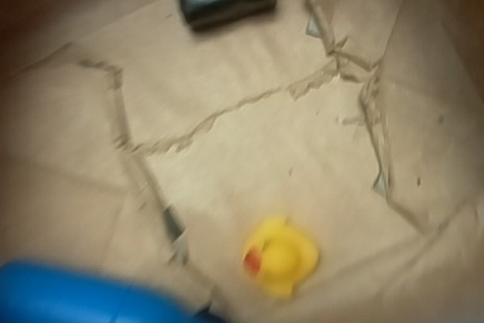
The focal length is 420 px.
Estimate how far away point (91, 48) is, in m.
0.212
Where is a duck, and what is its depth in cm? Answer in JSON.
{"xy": [280, 256], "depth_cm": 18.8}
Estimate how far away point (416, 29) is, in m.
0.203
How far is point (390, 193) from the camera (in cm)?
20.6
